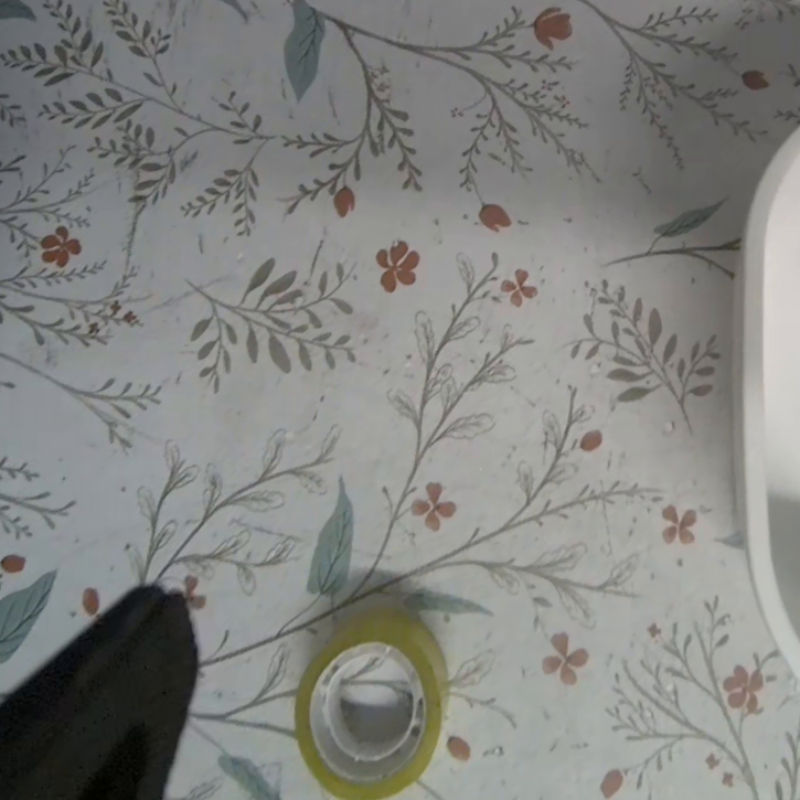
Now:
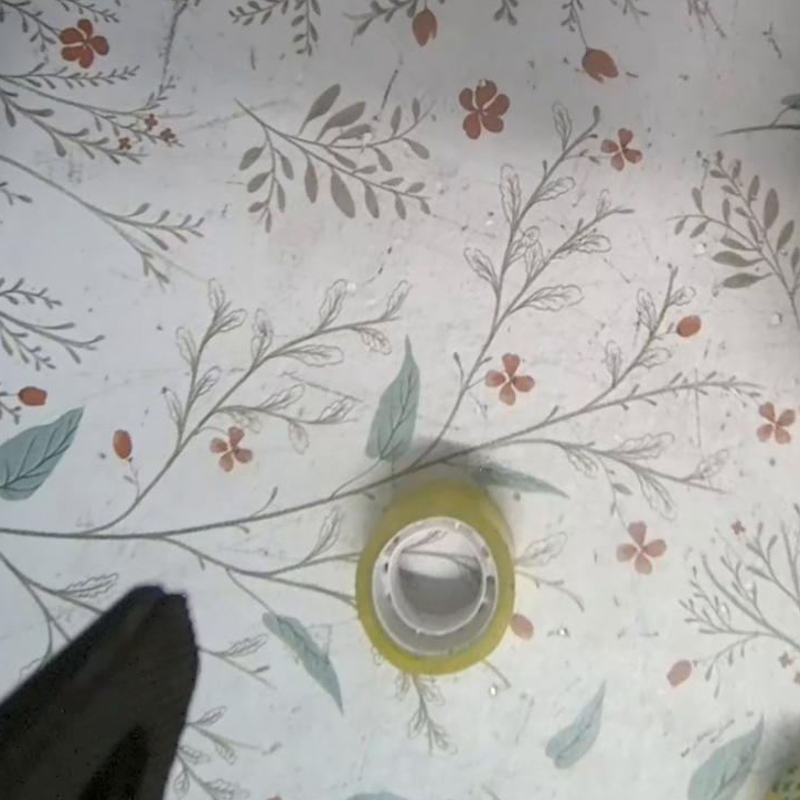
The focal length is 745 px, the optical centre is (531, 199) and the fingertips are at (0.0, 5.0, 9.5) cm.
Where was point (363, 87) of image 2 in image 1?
[294, 258]
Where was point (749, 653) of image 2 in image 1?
[677, 757]
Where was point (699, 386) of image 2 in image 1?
[605, 496]
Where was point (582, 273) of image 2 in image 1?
[492, 401]
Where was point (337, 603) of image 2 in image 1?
[286, 740]
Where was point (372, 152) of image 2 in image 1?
[304, 313]
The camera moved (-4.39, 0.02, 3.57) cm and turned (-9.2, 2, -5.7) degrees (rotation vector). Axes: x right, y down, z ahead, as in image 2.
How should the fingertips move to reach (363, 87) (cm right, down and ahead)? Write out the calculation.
Match in image 1: (294, 258)
Lens distortion: small
Corrected for the turn = (294, 258) rotated by (9.2, -2, 5.7) degrees = (266, 113)
Parallax in x = 266 − 363 = -97 px
Pixels from centre = 266 − 531 = -265 px
Depth = (focal length × move right − pixels from centre × move ahead) / parallax = (745 × (-4.39) − (-265) × 3.57) / (-97) = (-3270.55 − (-946.05)) / (-97) = -2324.5 / (-97) = 24.0 cm
Right of the camera ≈ -5.4 cm
Down from the camera ≈ -3.4 cm
From the fingertips = (right, down, depth) − fingertips = (-5.4, -3.4, 24.0) − (0.0, 5.0, 9.5) = (-5.4, -8.4, 14.5) cm
Is that point where the fingertips would close? no
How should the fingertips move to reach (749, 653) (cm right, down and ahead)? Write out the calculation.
Match in image 1: (677, 757)
Lens distortion: small
Corrected for the turn = (677, 757) rotated by (9.2, -2, 5.7) degrees = (593, 596)
Parallax in x = 593 − 749 = -156 px
Pixels from centre = 593 − 531 = 62 px
Depth = (focal length × move right − pixels from centre × move ahead) / parallax = (745 × (-4.39) − 62 × 3.57) / (-156) = (-3270.55 − 221.34) / (-156) = -3491.89 / (-156) = 22.4 cm
Right of the camera ≈ 6.6 cm
Down from the camera ≈ 12.8 cm
From the fingertips = (right, down, depth) − fingertips = (6.6, 12.8, 22.4) − (0.0, 5.0, 9.5) = (6.6, 7.8, 12.9) cm
Is that point where the fingertips would close? no
